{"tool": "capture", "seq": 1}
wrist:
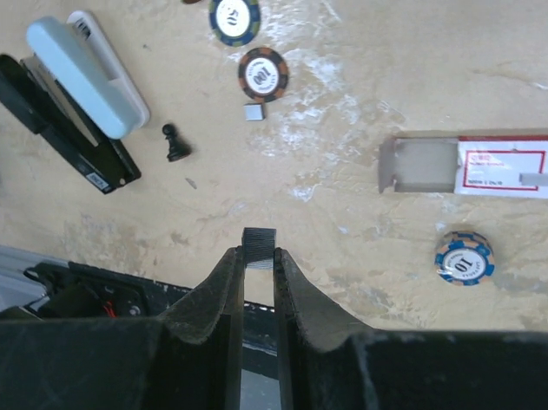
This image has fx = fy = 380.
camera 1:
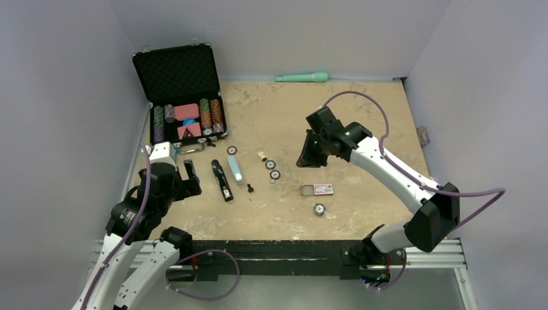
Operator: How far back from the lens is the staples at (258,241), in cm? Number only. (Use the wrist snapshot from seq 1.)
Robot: 14.5
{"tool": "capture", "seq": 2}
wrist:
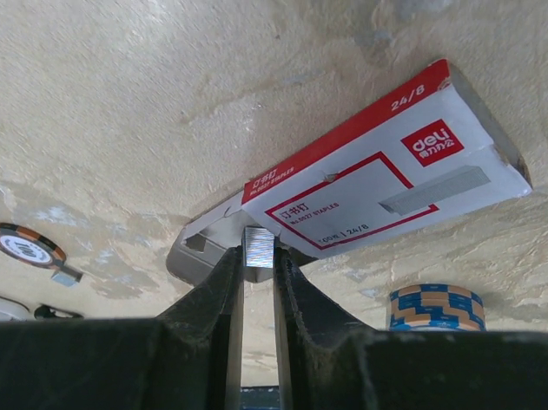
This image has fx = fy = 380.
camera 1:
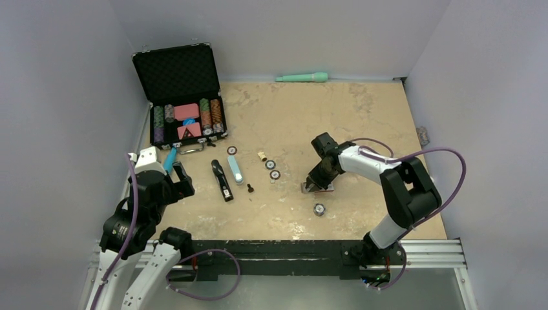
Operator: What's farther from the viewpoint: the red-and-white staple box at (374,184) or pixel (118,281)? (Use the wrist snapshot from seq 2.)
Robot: pixel (118,281)
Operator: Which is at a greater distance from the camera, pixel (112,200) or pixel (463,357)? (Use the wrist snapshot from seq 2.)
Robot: pixel (112,200)
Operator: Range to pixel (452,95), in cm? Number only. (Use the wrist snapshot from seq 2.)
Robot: 7.8
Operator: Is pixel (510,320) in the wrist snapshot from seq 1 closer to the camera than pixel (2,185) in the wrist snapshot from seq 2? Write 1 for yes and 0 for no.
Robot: 0
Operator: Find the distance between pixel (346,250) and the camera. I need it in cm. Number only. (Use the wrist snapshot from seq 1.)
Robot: 33.3
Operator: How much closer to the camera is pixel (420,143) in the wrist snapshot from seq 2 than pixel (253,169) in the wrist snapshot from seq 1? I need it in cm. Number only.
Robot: 24.3
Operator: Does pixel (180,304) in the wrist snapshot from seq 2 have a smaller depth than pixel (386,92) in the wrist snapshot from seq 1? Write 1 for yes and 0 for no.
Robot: 1
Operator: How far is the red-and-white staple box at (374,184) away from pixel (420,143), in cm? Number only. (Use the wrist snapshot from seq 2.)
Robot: 1.7
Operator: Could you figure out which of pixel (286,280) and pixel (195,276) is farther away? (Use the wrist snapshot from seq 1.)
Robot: pixel (195,276)
